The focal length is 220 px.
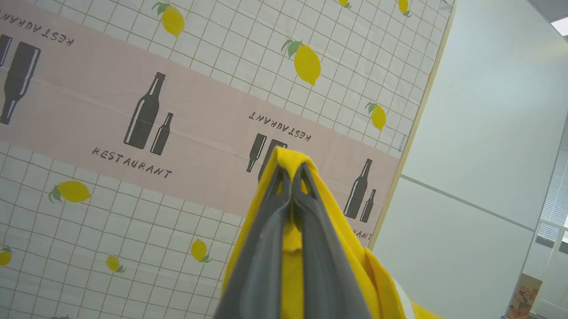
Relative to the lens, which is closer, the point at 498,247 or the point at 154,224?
the point at 154,224

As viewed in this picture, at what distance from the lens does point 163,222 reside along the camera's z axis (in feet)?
1.670

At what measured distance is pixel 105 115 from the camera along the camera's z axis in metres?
0.464

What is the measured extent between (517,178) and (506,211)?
180 millimetres

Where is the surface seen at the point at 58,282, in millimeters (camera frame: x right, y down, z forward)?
(-524, 306, 467)

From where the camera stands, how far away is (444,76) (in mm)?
884

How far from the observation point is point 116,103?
46.6cm

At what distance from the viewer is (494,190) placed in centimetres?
99.6

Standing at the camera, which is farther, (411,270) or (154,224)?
(411,270)

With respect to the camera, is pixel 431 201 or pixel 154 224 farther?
pixel 431 201

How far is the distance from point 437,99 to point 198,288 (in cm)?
108.1

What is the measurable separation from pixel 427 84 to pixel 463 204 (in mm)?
655

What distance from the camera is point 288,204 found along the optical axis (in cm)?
7.9

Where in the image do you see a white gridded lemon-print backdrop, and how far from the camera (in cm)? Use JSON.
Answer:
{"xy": [111, 213], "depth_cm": 48.2}

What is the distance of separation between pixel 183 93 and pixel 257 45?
0.212 metres

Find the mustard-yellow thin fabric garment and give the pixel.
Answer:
(351, 248)

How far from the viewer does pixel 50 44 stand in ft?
1.402

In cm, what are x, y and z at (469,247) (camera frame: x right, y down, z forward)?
(87.8, 45.4, 97.8)

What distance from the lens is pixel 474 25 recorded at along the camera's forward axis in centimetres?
90.3
